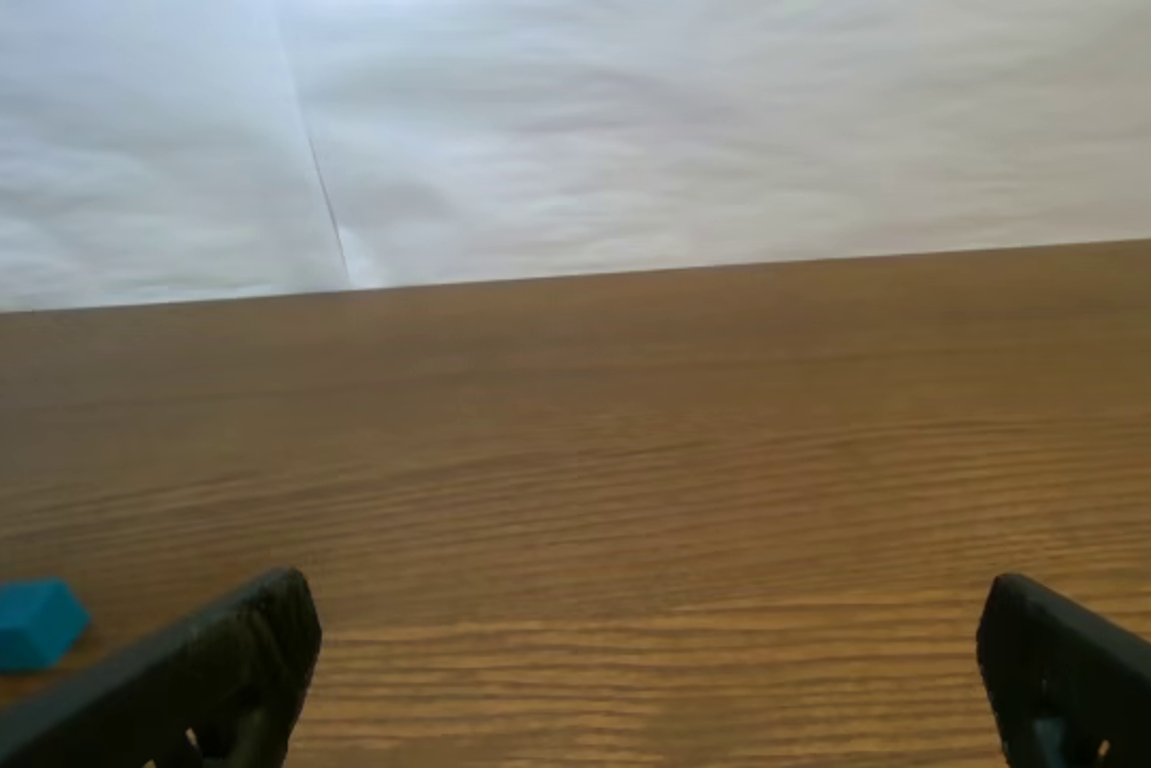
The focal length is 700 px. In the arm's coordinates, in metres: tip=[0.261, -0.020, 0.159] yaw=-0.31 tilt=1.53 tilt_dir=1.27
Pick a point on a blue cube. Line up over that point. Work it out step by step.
Blue cube: at (26, 626)
Spot straight below the gripper: below the image
Offset right in the image ≈ -0.269 m
Offset up in the image ≈ 0.124 m
Image right, in the arm's axes = (cos(yaw), sin(yaw)) = (cos(-0.31), sin(-0.31)) = (0.952, -0.305)
Image up, in the arm's axes = (-sin(yaw), cos(yaw)) = (0.305, 0.952)
Move = offset right × image right + offset up × image up = -0.269 × (0.952, -0.305) + 0.124 × (0.305, 0.952) = (-0.218, 0.200) m
Goal = tip + move = (0.261, -0.020) + (-0.218, 0.200) = (0.043, 0.180) m
Distance to move = √((-0.218)² + 0.200²) = 0.296 m
Lined up to begin with (within 0.02 m)? 0.296 ≥ 0.02, so no
